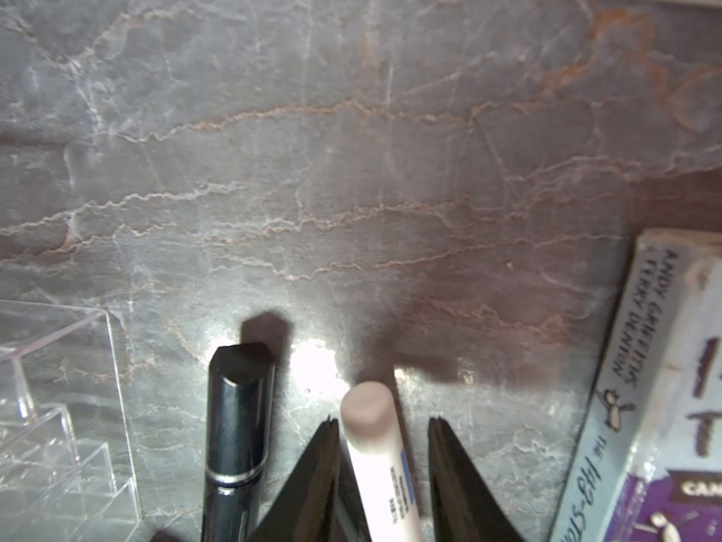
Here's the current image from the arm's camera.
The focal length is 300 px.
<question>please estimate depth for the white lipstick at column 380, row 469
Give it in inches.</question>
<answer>Close to 4 in.</answer>
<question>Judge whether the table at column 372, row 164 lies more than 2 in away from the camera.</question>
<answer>yep</answer>
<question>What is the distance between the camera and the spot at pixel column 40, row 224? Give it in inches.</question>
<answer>Estimated at 4 in.</answer>
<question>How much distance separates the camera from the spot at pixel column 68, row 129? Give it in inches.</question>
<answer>Looks like 4 in.</answer>
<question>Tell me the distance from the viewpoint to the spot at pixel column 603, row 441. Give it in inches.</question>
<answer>Roughly 4 in.</answer>
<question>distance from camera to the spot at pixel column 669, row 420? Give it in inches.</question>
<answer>That's 3 in.</answer>
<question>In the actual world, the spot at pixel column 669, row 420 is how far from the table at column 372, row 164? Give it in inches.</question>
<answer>It's about 4 in.</answer>
